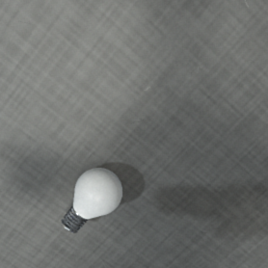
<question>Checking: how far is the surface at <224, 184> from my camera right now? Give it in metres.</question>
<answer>0.231 m</answer>
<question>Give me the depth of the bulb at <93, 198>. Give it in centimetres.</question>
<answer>19.7 cm</answer>
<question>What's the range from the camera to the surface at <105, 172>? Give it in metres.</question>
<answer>0.205 m</answer>
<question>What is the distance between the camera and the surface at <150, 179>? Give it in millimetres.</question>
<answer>226 mm</answer>
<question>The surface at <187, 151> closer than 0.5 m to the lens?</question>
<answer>yes</answer>
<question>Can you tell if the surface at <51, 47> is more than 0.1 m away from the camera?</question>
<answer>yes</answer>
